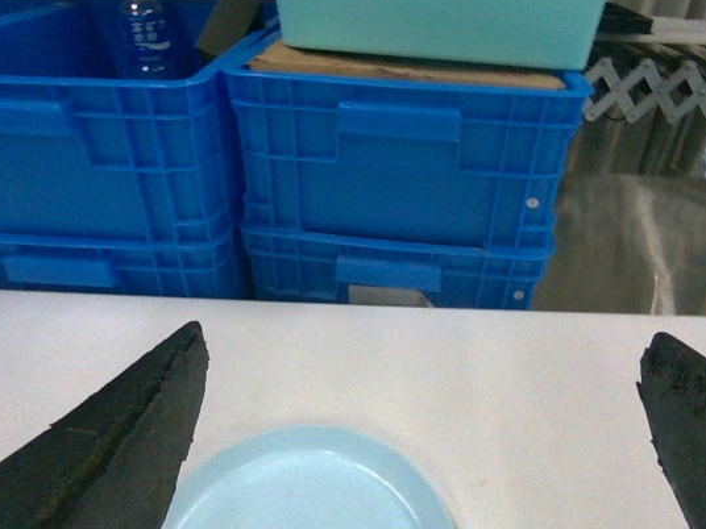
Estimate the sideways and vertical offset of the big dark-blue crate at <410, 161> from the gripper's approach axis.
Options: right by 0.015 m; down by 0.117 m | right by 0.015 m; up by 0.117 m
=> right by 0.015 m; down by 0.117 m
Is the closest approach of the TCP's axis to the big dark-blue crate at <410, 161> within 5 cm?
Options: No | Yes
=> No
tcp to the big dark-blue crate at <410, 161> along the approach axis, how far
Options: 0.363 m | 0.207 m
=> 0.363 m
